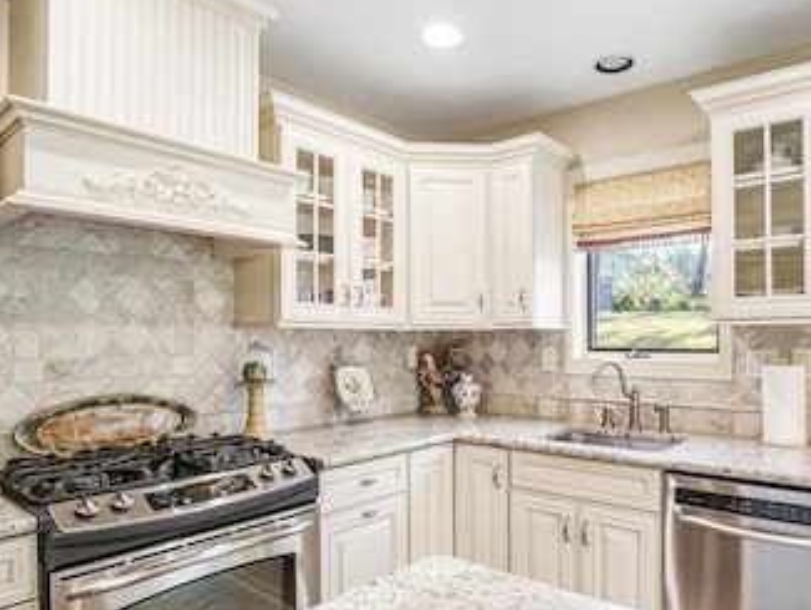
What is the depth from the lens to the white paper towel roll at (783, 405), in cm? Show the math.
Edge pixels: (783, 364), (784, 447)
True size across the line of sight ≈ 33.2 cm
Apparent size = √((784 - 783)² + (447 - 364)²) = 83 px
Focal length ≈ 640 px
Depth = focal length × true size / apparent size = 640 × 33.2 / 83 = 256.0 cm
